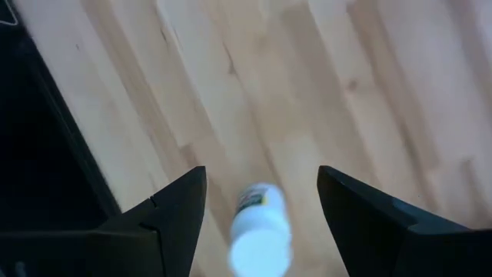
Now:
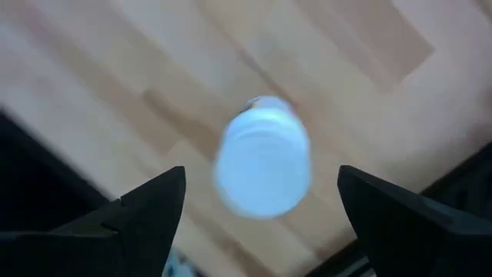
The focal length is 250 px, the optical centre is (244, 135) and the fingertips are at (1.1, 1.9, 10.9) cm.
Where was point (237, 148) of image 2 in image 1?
[247, 242]
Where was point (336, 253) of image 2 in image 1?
out of view
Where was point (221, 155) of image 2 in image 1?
[235, 241]
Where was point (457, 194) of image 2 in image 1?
out of view
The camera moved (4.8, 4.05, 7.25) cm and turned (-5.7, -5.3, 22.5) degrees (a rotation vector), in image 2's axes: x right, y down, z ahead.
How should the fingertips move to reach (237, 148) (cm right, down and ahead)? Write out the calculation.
Same point in image 1: (247, 242)
Lens distortion: small
Corrected for the turn = (247, 242) rotated by (5.7, 5.3, -22.5) degrees = (304, 202)
Parallax in x = 304 - 237 = 67 px
Pixels from centre = 304 - 244 = 60 px
Depth = (focal length · move right - pixels from centre · move ahead) / parallax = (250 · 4.8 - 60 · 7.25) / 67 = (1200 - 435) / 67 = 765 / 67 = 11.4 cm
Right of the camera = (x - centre x) · depth / focal length = (237 - 244) · 11.4 / 250 = -0.3 cm
Down from the camera = (y - centre y) · depth / focal length = (148 - 135) · 11.4 / 250 = 0.6 cm
From the fingertips = (right, down, depth) - fingertips = (-0.3, 0.6, 11.4) - (1.1, 1.9, 10.9) = (-1.4, -1.3, 0.5) cm
Between the fingers? maybe
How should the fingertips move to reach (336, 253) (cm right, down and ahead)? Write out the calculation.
Same point in image 1: out of view, so can't triangulate
Depth by eye ≈ 22.6 cm
Right of the camera ≈ 8.4 cm
Down from the camera ≈ 10.8 cm
From the fingertips = (right, down, depth) - fingertips = (8.4, 10.8, 22.6) - (1.1, 1.9, 10.9) = (7.3, 8.9, 11.7) cm
Between the fingers? no
